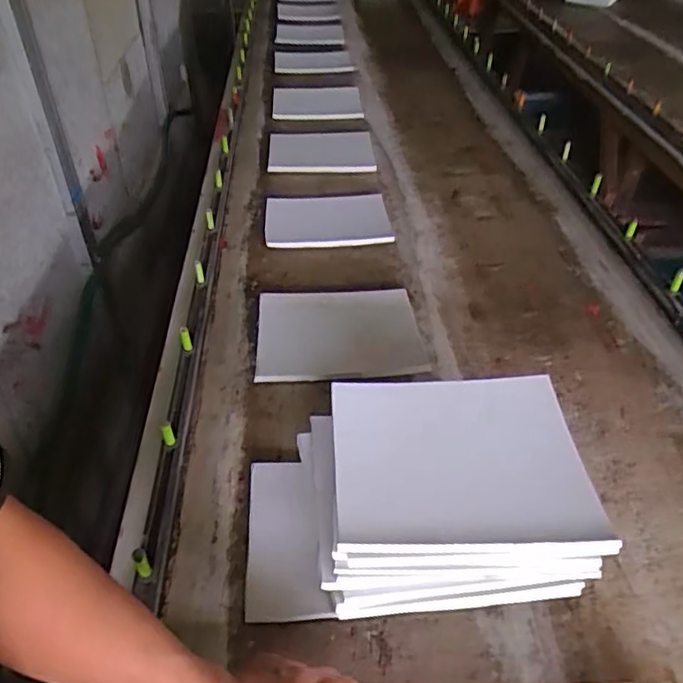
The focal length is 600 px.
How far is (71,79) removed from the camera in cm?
120.6

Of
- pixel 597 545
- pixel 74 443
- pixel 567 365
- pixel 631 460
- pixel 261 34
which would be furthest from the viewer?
pixel 261 34

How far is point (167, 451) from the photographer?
0.769 metres

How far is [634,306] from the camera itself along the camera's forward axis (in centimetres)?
105.0

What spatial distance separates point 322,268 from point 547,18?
4.650 ft

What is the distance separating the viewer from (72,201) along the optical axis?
1223mm

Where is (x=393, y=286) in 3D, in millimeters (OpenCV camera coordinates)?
(94, -100, 1080)

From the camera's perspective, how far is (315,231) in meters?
1.156

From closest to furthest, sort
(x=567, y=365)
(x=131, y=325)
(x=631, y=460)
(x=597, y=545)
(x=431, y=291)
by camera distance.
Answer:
(x=597, y=545), (x=631, y=460), (x=567, y=365), (x=431, y=291), (x=131, y=325)

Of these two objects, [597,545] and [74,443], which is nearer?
[597,545]

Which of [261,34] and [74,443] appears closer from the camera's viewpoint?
[74,443]

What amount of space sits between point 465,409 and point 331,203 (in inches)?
26.43

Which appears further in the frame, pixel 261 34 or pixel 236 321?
pixel 261 34

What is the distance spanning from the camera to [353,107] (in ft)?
4.829

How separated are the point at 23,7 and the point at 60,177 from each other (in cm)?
30.0

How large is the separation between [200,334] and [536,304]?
573 millimetres

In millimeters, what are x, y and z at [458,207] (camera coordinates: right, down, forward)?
(251, -287, 1278)

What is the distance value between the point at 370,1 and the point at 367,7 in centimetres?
1.9

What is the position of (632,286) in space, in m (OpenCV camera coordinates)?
(0.533, -0.101, 1.091)

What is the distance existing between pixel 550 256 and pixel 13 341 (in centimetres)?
98.4

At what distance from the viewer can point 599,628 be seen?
25.59 inches

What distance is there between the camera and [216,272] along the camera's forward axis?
1.104 meters

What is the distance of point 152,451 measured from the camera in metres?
0.809
